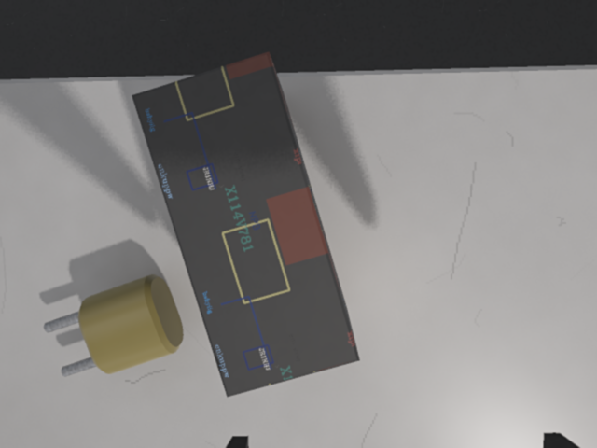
In camera coordinates, the spot at [579, 288] has a depth of 202 millimetres.
Measured from the camera, the farther of the plug at [125, 326] and the spot at [108, 57] is the spot at [108, 57].
As for the box at [247, 224] and the spot at [401, 51], the farther away is the spot at [401, 51].
